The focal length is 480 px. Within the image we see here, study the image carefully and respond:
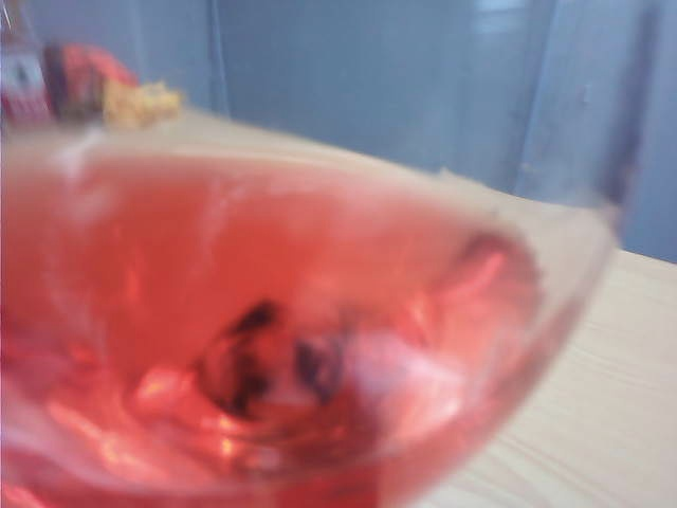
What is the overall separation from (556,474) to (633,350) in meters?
0.158

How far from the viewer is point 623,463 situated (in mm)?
296

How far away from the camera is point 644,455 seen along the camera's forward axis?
0.987ft

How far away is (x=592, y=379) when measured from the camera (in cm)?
36.2

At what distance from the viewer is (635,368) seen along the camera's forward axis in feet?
1.221

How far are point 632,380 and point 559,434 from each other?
9.1 cm

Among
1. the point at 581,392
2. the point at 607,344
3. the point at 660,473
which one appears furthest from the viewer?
the point at 607,344

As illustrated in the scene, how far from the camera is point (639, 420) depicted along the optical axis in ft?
1.071

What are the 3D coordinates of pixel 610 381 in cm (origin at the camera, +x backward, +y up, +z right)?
(-36.0, -9.6, 19.8)

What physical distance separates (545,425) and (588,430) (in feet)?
0.090

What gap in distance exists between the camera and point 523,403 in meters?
0.341

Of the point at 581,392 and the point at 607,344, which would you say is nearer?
the point at 581,392

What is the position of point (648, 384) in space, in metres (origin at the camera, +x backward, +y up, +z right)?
(-0.357, -0.098, 0.225)

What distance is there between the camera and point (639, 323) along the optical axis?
0.425 meters

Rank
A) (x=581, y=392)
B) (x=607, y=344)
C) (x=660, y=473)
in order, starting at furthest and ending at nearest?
(x=607, y=344) > (x=581, y=392) > (x=660, y=473)

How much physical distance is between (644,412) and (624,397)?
1.6 cm

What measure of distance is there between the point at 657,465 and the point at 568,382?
77 millimetres

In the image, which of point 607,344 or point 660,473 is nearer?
point 660,473

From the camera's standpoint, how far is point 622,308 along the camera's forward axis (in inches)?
17.53

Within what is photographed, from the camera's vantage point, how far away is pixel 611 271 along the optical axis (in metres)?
0.506

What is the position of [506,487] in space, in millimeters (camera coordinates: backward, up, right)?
(-281, -136, 94)

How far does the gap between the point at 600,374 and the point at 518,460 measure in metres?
0.117
